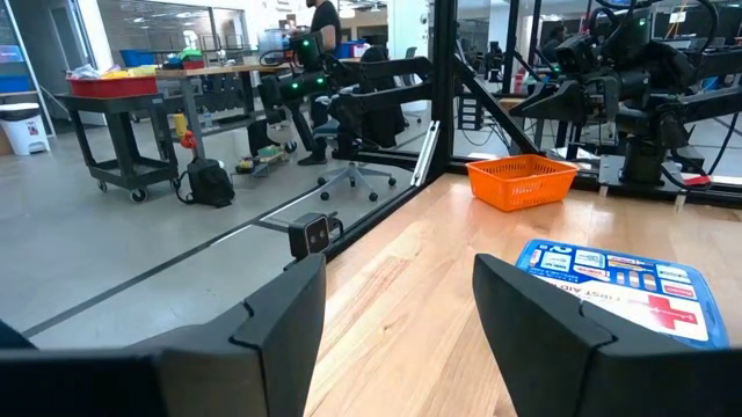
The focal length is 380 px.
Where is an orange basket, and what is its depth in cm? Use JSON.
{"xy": [522, 181], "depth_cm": 57.8}
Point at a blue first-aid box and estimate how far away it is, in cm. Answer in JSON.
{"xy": [653, 291], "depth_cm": 32.2}
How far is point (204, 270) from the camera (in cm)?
202.1
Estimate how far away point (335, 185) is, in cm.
326.6
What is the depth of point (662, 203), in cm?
60.6
